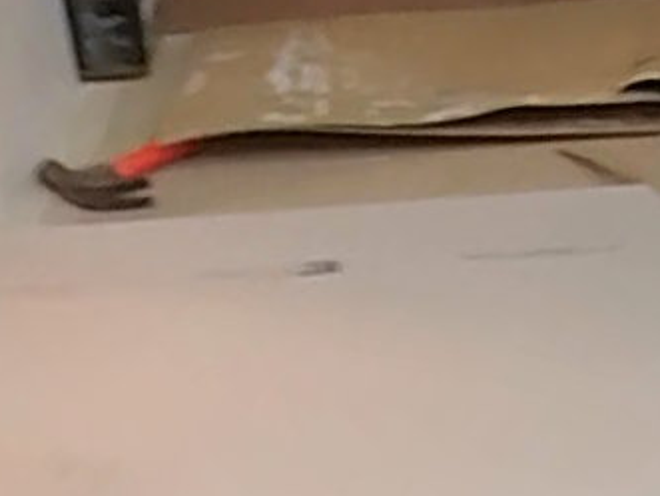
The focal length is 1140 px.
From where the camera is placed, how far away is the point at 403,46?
4.403ft

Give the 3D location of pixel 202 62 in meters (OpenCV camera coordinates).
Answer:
(-0.152, -0.221, 1.361)

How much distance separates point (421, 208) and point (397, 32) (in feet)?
1.301

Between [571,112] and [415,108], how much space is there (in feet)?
0.553

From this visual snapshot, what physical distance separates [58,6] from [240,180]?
37.8 cm

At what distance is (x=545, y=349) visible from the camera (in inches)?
37.14

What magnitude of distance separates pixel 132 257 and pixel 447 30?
22.23 inches

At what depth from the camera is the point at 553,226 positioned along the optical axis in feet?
3.272

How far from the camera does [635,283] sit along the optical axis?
970 millimetres

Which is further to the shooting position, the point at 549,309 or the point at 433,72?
the point at 433,72

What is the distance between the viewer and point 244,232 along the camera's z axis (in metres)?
1.061

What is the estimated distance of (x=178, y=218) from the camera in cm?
107.0

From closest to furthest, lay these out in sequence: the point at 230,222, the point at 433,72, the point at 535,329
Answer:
the point at 535,329 < the point at 230,222 < the point at 433,72

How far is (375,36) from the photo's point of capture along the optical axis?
4.539 ft

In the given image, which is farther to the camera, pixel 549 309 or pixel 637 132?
pixel 637 132

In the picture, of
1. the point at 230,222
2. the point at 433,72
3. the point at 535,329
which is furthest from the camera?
the point at 433,72

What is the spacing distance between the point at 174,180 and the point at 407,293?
261mm

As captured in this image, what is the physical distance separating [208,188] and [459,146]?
26.0cm

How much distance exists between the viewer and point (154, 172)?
3.641 feet

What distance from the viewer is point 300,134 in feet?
3.760

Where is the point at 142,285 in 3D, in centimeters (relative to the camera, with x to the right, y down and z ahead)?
(-16.6, 3.3, 101.8)

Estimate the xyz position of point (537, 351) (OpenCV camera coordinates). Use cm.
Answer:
(17.2, 8.6, 94.2)
